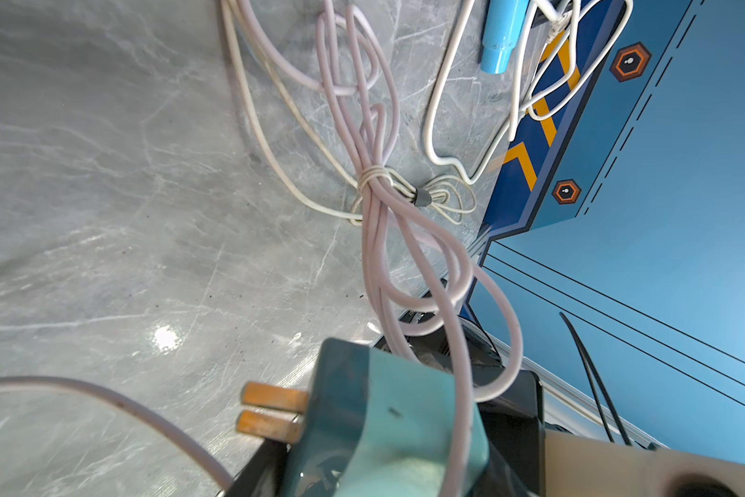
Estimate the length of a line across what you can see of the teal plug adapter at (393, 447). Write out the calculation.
Real span ≈ 3.5 cm
Endpoints: (304, 420), (445, 464)
Apparent span = sqrt((445 - 304)^2 + (464 - 420)^2) = 148 px
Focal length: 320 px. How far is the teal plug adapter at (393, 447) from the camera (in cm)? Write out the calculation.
Distance from the camera = focal length * real span / apparent span = 320 * 3.5 / 148 = 7.6 cm
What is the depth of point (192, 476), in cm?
24.9
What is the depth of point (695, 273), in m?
0.531
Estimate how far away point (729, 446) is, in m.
0.624
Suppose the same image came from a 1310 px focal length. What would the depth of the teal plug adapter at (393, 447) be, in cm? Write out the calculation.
Distance from the camera = focal length * real span / apparent span = 1310 * 3.5 / 148 = 31.0 cm
